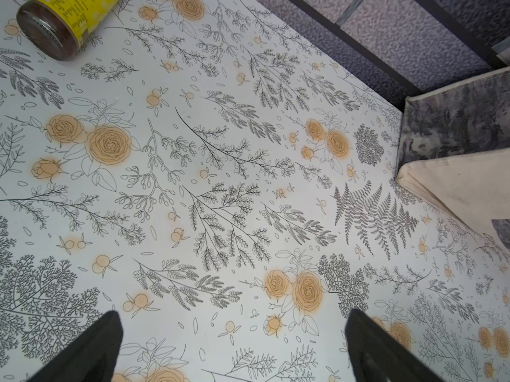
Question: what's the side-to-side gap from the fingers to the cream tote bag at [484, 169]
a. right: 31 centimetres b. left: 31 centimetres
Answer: a

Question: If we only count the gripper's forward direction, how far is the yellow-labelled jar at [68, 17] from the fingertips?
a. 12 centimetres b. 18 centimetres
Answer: b

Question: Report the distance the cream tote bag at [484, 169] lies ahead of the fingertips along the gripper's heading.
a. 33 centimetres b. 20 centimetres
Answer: b

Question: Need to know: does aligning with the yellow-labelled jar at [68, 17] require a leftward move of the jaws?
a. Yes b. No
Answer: a

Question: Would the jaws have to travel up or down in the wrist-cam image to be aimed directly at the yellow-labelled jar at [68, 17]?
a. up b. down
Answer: a

